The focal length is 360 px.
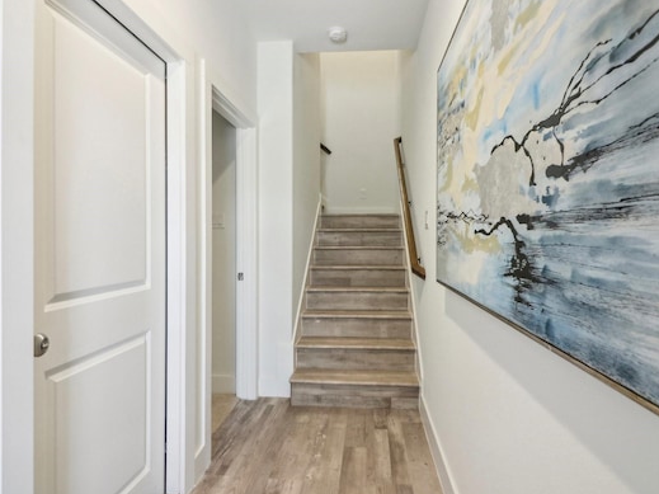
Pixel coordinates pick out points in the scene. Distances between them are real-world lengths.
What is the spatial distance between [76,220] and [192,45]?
102 centimetres

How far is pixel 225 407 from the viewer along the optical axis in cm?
263

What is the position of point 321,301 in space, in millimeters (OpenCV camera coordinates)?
(-59, 474, 3156)

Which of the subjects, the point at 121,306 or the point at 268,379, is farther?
the point at 268,379

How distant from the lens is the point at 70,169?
118 centimetres

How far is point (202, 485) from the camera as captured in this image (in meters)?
1.78

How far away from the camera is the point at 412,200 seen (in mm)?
2946

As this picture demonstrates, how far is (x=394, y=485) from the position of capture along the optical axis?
5.70ft

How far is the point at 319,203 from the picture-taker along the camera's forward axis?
4.09m

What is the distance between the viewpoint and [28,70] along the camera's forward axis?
0.92 metres

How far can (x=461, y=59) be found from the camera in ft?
4.02

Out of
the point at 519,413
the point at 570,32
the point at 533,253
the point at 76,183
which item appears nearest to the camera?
the point at 570,32

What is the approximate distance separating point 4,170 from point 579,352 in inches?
47.6

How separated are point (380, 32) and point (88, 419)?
8.93ft

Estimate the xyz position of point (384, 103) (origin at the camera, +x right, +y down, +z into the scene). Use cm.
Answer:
(78, -204, 512)

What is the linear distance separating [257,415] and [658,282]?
2.51m

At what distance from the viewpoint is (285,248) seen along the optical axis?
2.77 m

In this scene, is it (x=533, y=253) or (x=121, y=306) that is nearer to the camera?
(x=533, y=253)

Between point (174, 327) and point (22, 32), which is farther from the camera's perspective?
point (174, 327)

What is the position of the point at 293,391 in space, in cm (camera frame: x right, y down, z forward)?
(-25, 104, 262)

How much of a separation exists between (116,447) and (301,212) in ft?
6.92

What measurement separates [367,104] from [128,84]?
13.7ft

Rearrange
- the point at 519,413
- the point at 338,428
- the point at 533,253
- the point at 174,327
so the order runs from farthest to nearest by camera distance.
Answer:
1. the point at 338,428
2. the point at 174,327
3. the point at 519,413
4. the point at 533,253
